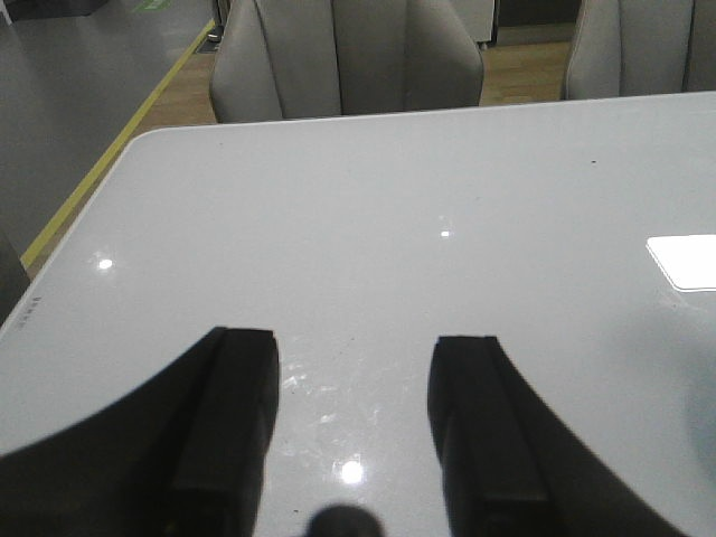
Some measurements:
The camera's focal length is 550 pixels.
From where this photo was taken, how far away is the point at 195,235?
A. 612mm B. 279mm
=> A
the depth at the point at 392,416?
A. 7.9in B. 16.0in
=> B
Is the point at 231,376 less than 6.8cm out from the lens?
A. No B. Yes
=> A
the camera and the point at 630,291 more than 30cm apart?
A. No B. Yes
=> B
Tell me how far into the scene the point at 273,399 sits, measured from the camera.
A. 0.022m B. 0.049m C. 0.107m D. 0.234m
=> C
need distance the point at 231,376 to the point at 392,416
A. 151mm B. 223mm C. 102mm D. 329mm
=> D
